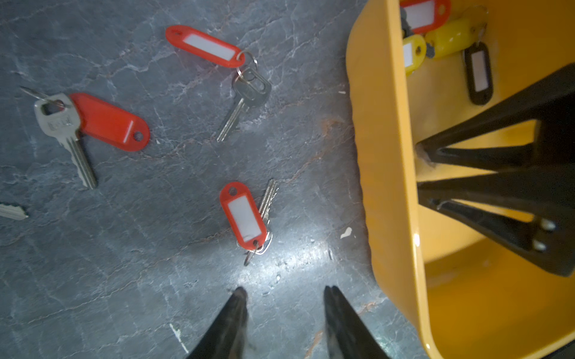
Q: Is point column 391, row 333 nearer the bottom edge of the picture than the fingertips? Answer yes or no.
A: Yes.
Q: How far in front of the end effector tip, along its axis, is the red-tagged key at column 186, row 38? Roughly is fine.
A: 9 centimetres.
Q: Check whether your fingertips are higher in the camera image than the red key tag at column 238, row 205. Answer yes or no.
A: No.
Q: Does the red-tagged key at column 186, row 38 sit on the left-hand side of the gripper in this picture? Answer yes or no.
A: Yes.
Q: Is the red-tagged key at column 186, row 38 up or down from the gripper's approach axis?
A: Up.
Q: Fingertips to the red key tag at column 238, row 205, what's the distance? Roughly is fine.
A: 7 centimetres.
